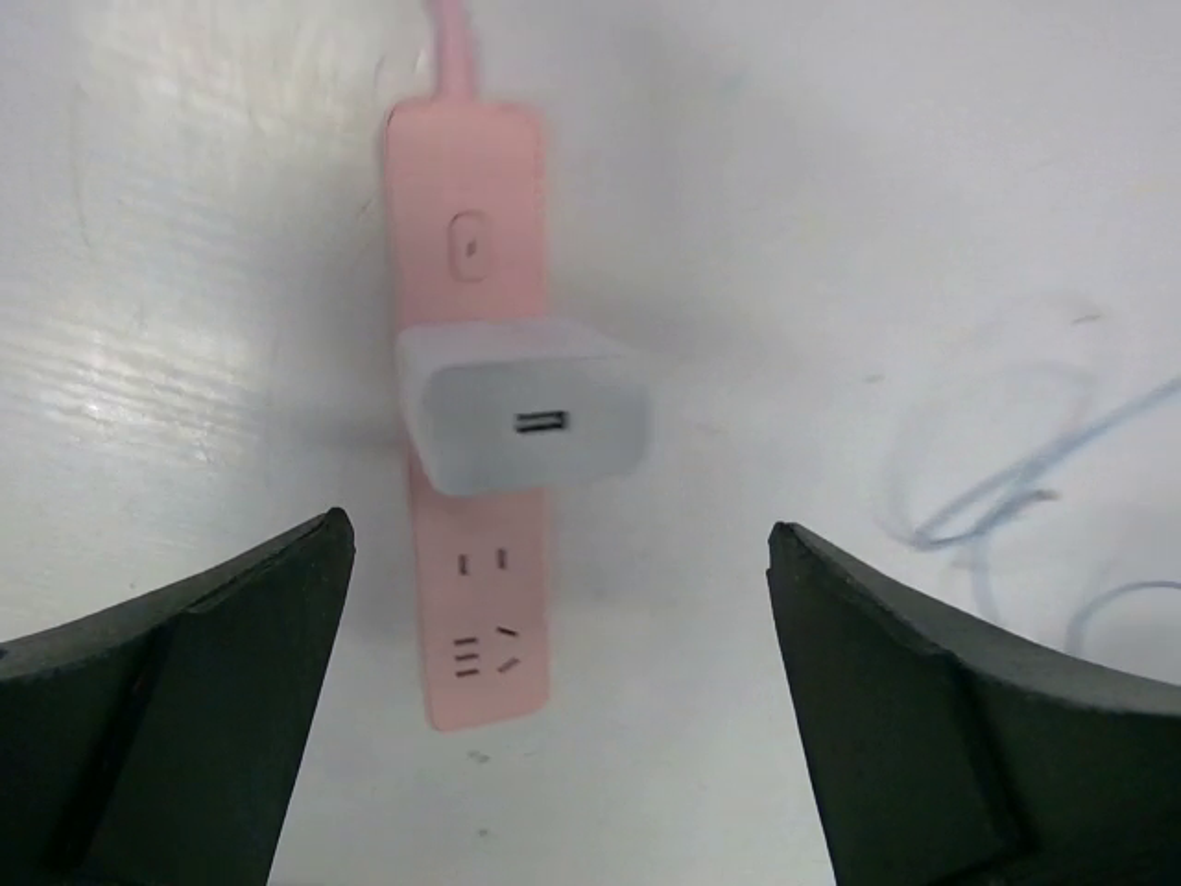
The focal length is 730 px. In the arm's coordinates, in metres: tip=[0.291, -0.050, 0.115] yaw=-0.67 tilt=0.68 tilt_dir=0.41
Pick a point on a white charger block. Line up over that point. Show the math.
White charger block: at (513, 405)
Spot straight below the gripper: (526, 492)
Offset right in the image ≈ -0.003 m
Offset up in the image ≈ 0.022 m
Image right, in the arm's axes = (cos(yaw), sin(yaw)) = (cos(-0.67), sin(-0.67)) = (0.784, -0.621)
Image up, in the arm's axes = (-sin(yaw), cos(yaw)) = (0.621, 0.784)
Move = offset right × image right + offset up × image up = -0.003 × (0.784, -0.621) + 0.022 × (0.621, 0.784) = (0.011, 0.019) m
Target = tip + move = (0.291, -0.050) + (0.011, 0.019) = (0.302, -0.031) m
Distance to move = √(0.011² + 0.019²) = 0.022 m
Lined up already (within 0.02 m)? 0.022 ≥ 0.02, so no
